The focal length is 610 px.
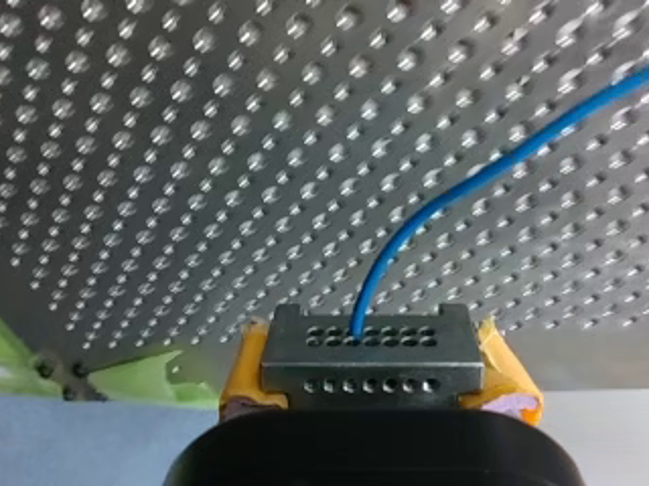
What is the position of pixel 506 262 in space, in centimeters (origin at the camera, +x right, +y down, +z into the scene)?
(9.3, 1.0, 30.8)

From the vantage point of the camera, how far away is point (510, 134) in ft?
0.848

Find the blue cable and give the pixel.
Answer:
(364,294)

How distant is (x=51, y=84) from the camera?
0.281m

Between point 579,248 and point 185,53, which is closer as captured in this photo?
point 185,53

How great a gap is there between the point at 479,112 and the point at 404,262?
0.096 meters

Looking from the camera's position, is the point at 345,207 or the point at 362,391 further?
the point at 345,207

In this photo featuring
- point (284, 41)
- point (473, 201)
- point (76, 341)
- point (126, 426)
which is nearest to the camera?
point (284, 41)

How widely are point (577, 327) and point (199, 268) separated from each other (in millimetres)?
215

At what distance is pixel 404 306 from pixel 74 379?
26.2cm

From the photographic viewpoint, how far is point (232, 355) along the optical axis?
1.327 feet

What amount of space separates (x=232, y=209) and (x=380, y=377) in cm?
21.8

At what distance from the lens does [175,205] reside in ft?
1.048

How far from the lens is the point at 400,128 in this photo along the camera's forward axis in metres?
0.268

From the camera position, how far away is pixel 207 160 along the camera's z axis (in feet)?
0.970

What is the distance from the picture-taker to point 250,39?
9.83 inches

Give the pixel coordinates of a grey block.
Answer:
(374, 351)

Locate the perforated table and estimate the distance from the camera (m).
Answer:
(130, 152), 0.300 m

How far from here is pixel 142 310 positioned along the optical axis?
0.386 m

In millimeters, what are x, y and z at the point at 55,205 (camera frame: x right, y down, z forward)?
(-142, -20, 334)
